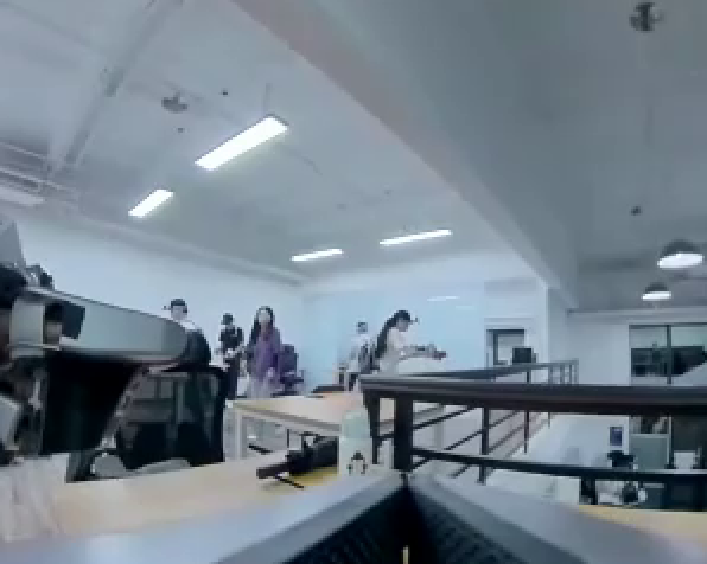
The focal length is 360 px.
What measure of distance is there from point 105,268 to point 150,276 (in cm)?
74.0

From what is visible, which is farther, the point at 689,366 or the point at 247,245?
the point at 247,245

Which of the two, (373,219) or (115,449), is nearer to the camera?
(115,449)

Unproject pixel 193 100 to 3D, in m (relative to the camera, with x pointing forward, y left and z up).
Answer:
(3.505, 1.741, 1.913)

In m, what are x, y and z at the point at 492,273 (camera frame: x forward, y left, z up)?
(5.701, -2.335, 0.150)

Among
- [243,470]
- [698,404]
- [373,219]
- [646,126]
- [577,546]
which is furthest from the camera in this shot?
[373,219]

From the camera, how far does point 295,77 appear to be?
10.421ft

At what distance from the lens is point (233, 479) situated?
840 mm

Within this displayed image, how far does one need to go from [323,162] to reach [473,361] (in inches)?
147.70

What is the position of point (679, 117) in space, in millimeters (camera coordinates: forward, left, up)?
(2373, -3035, 1639)

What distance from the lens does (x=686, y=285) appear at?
4.363 meters

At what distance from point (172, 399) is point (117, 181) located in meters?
5.188

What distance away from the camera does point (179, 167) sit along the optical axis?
480.1 cm

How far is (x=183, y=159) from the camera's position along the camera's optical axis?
464.0 centimetres

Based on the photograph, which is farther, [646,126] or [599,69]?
[646,126]

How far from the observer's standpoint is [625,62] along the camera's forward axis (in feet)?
6.976

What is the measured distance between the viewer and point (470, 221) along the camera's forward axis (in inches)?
217.95

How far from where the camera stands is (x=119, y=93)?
3.302 m

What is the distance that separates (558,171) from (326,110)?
2787mm

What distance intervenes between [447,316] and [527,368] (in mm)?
2690

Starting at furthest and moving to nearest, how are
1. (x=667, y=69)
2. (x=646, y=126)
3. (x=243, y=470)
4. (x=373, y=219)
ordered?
(x=373, y=219) > (x=646, y=126) > (x=667, y=69) > (x=243, y=470)

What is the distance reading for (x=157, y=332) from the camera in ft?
0.682

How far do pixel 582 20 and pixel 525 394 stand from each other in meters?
2.763
